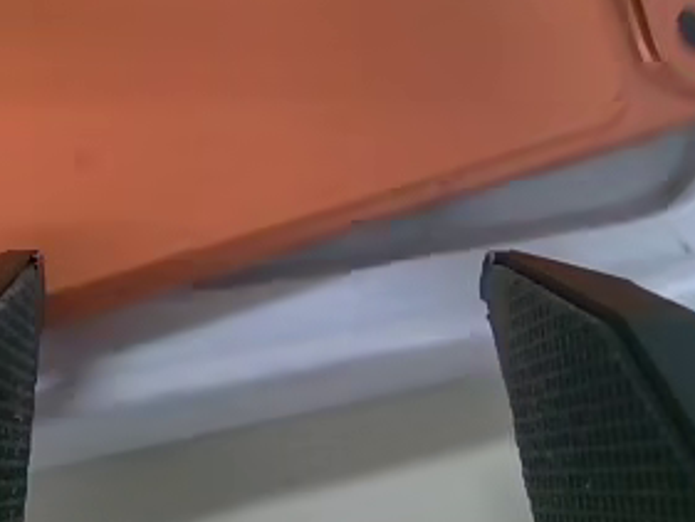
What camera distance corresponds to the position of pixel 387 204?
0.130 m

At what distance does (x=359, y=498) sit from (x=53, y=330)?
0.044 m

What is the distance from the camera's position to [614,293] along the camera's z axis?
0.286ft

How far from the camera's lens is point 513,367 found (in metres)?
0.101

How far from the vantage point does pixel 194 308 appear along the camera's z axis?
127 millimetres

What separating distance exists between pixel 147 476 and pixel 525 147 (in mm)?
69

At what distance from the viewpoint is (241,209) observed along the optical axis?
0.389 feet

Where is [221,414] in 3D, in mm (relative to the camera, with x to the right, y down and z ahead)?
(-16, 19, 123)

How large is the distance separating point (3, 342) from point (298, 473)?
0.052 meters

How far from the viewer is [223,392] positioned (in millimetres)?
121

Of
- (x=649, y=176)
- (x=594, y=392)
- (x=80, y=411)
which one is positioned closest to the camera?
(x=594, y=392)

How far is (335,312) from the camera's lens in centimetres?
13.4

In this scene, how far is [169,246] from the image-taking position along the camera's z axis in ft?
0.373

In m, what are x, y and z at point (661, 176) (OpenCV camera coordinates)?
(0.052, -0.014, 0.174)

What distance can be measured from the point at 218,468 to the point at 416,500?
2.6cm

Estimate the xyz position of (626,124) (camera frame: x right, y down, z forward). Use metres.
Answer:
(0.041, -0.020, 0.152)

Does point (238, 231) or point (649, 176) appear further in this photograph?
point (649, 176)

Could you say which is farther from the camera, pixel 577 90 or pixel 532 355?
pixel 577 90

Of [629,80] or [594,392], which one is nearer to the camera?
[594,392]

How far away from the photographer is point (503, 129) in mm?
140

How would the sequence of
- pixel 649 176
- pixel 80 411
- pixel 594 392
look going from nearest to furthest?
pixel 594 392
pixel 80 411
pixel 649 176
